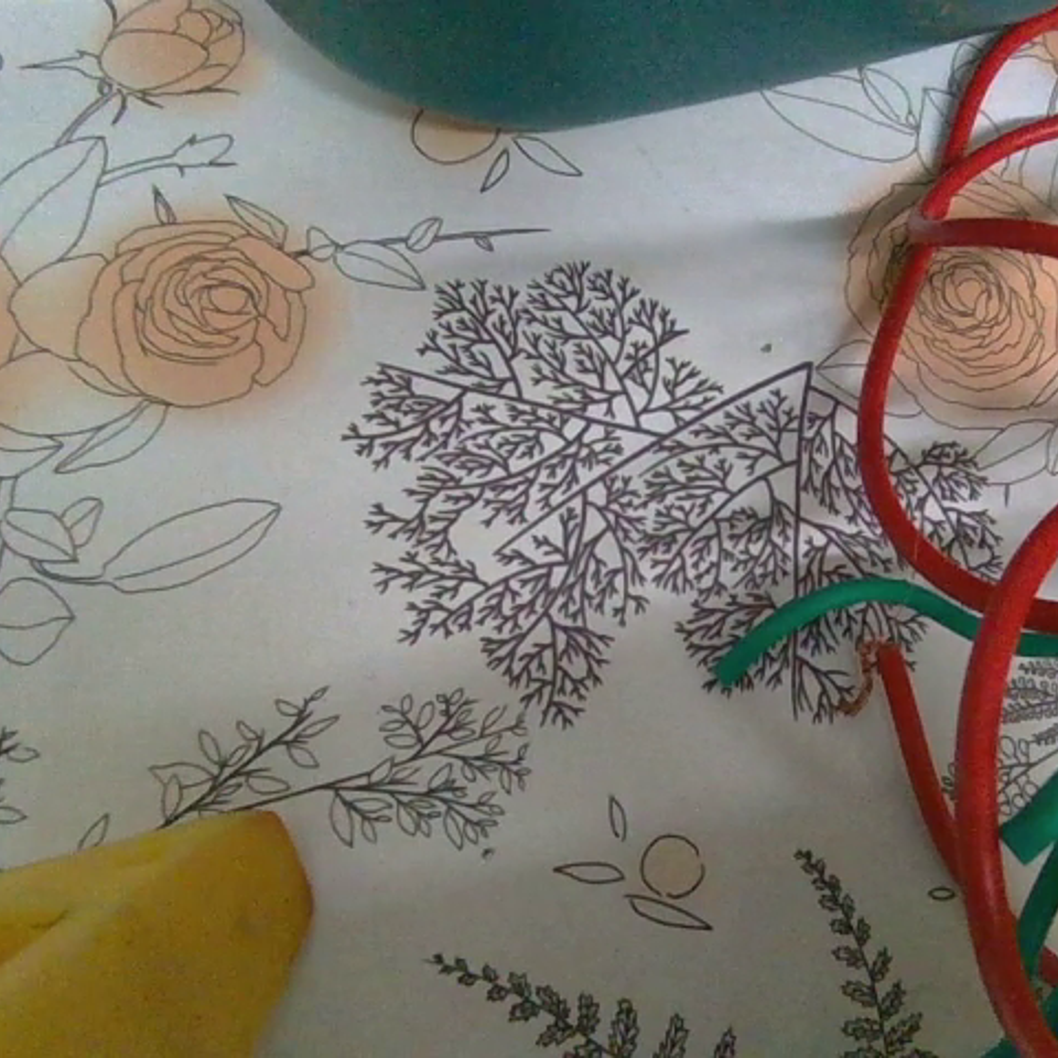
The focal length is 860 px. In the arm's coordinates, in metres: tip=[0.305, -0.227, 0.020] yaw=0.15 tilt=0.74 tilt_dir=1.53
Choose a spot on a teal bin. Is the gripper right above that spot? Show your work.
Teal bin: at (514, 65)
Spot straight below the gripper: (663, 839)
Offset right in the image ≈ -0.020 m
Offset up in the image ≈ 0.088 m
Image right, in the arm's axes = (cos(yaw), sin(yaw)) = (cos(0.15), sin(0.15)) = (0.989, 0.149)
Image up, in the arm's axes = (-sin(yaw), cos(yaw)) = (-0.149, 0.989)
Move = offset right × image right + offset up × image up = -0.020 × (0.989, 0.149) + 0.088 × (-0.149, 0.989) = (-0.033, 0.084) m
Goal = tip + move = (0.305, -0.227) + (-0.033, 0.084) = (0.272, -0.143) m
Length of the move = √((-0.033)² + 0.084²) = 0.090 m
Lined up (within 0.02 m)? 0.090 ≥ 0.02, so no
